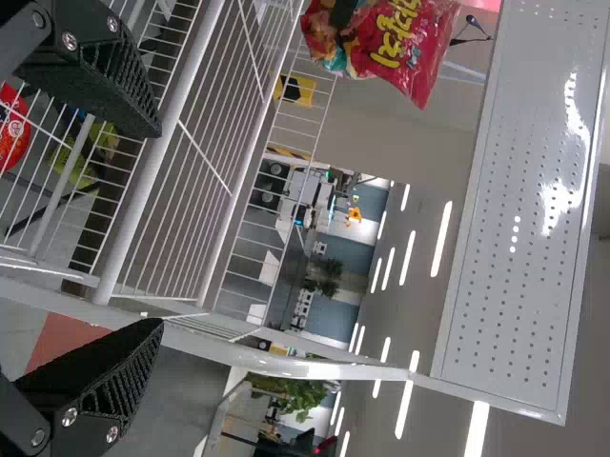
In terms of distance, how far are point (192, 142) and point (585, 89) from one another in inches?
24.86

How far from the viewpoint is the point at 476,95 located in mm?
1714

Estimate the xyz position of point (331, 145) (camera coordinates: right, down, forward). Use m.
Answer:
(0.128, -0.474, 2.191)

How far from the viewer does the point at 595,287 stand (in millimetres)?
2292

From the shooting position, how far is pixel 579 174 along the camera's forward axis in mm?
582

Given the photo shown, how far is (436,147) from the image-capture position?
1.87 m

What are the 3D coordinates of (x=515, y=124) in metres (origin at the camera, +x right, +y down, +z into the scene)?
(0.330, -0.164, 0.597)

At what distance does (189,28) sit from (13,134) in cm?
32.6

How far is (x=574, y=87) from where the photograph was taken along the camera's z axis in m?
0.61

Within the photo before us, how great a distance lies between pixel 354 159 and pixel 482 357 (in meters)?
1.86

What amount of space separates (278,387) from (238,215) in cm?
817.7

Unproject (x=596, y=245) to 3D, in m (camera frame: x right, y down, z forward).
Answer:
(1.836, 0.122, 2.380)

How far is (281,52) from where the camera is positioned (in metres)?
0.64

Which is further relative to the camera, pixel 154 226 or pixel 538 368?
pixel 538 368

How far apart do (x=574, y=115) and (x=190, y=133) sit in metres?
0.60

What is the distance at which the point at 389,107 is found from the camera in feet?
5.65

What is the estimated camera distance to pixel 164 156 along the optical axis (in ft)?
1.16

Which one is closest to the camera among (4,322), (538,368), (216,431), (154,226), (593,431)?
(154,226)

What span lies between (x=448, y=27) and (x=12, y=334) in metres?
1.85

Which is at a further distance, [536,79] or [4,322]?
[4,322]

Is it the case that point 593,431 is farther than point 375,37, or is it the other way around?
point 593,431

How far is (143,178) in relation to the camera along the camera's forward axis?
318 mm

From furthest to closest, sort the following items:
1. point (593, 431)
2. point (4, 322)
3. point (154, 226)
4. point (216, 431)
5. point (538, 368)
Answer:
point (216, 431) → point (593, 431) → point (4, 322) → point (538, 368) → point (154, 226)
